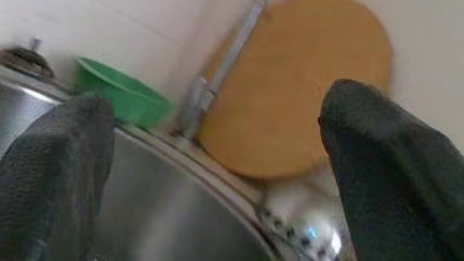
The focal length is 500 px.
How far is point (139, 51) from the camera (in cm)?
73.7
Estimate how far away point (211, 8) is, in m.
0.78
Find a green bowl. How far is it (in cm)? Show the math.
Pixel: (137, 102)
Opposite edges: (78, 68), (160, 120)
Size in the image = sqrt((160 - 78)^2 + (120 - 68)^2) = 97 px
Actual size: about 12.7 cm
Depth = focal length * actual size / size in the image = 500 * 12.7 / 97 = 65.5 cm
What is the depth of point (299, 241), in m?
0.47
